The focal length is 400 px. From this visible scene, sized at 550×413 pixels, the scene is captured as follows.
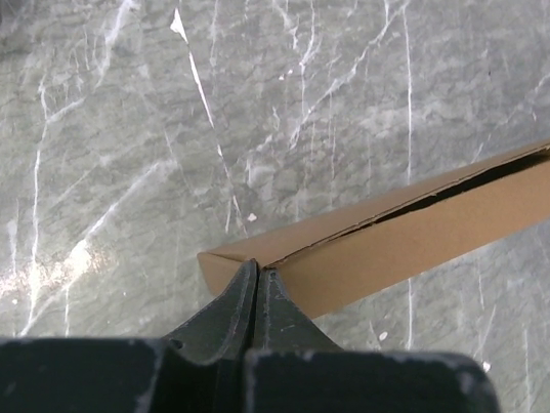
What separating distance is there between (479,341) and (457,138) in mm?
187

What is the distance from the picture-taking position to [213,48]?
324 millimetres

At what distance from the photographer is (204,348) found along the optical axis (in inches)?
2.79

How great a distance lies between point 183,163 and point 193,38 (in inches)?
4.06

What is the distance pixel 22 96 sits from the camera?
274 mm

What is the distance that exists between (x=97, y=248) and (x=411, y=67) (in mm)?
316

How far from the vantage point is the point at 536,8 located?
45.6 centimetres

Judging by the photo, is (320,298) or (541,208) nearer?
(320,298)

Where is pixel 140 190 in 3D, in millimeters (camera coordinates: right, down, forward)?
(-95, -11, 285)

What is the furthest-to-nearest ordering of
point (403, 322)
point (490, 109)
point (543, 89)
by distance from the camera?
point (543, 89) → point (490, 109) → point (403, 322)

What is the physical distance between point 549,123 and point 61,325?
0.491 metres

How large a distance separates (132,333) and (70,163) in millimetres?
123

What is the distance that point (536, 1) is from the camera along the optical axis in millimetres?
458

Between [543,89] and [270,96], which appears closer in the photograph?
[270,96]

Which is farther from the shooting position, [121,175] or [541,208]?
[121,175]

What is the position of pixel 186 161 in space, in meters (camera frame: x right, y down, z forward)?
(-0.065, -0.033, 0.299)

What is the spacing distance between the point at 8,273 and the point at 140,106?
0.143 metres

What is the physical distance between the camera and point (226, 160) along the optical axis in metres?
0.308

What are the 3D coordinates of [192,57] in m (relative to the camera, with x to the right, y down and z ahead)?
(-0.065, -0.116, 0.317)

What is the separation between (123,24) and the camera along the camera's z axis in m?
0.306

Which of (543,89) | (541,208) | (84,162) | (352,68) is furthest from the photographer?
(543,89)

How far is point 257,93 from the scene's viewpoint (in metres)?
0.328

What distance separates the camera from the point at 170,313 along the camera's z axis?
274mm
